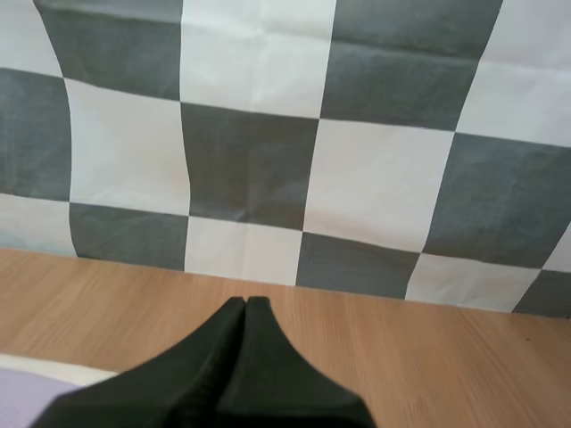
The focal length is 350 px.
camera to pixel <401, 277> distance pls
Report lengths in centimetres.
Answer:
47.4cm.
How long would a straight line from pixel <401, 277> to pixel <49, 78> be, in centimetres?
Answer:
50.6cm.
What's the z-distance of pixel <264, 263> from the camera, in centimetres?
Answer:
48.0cm.
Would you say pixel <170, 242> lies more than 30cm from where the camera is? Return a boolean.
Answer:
True
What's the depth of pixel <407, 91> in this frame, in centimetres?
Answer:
37.2cm.
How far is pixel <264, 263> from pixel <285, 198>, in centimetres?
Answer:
10.1cm.
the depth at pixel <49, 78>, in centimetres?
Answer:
40.3cm.
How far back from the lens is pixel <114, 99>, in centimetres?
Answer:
40.0cm.
